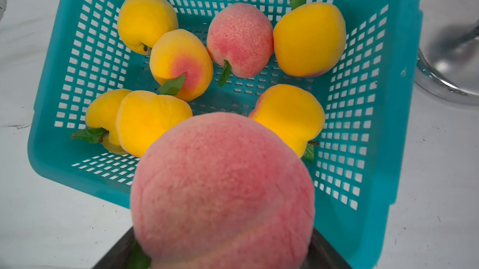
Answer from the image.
**What does the yellow peach at <179, 56> measure across in millimeters? Number only.**
75

**What is the direct line distance between the yellow peach at <179, 56> and the pink peach at <222, 191> in millimeters? Number only.**
193

**How far does the yellow peach at <179, 56> lie from the point of view of this shot in millimeters? Number only.**
234

**What's the z-distance of the pink peach at <222, 191> from the camera in millimeters? Number only.**
68

